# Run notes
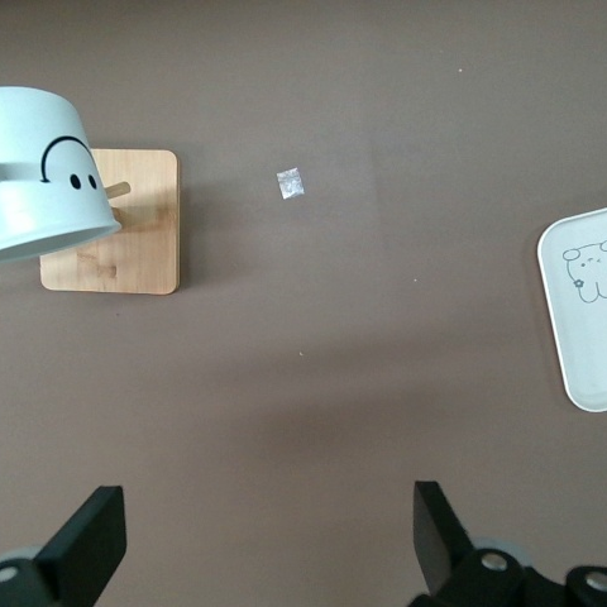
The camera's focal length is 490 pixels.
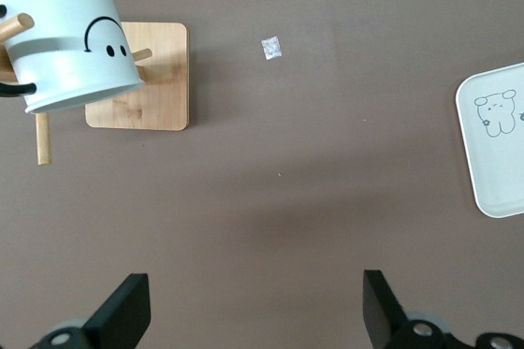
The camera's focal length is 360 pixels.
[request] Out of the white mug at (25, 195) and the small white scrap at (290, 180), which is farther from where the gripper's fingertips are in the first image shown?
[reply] the small white scrap
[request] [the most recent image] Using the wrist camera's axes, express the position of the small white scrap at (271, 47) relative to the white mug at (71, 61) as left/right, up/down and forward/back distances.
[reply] 14.1 cm right, 8.1 cm up, 27.0 cm forward
